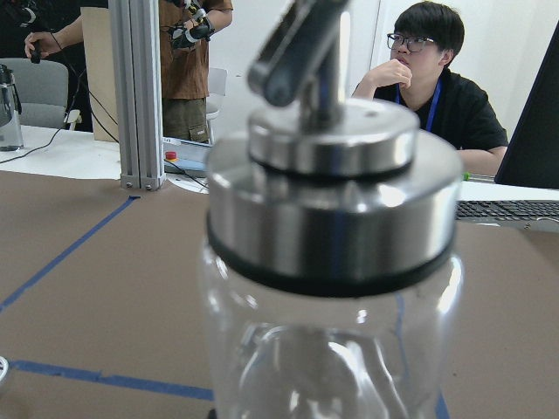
Give me the direct distance from pixel x=238, y=296 to pixel x=67, y=152. (Unit: mm)
Answer: 1071 millimeters
In this photo, does pixel x=238, y=296 lie less than 500 millimeters from the point the shot was taken from? Write 1 for yes and 0 for no.
Answer: 1
What's the depth of pixel x=529, y=264 in this frame? (Unit: mm)
Answer: 539 millimeters
which of pixel x=251, y=137 and pixel x=67, y=152 does the camera see from farther away
Answer: pixel x=67, y=152
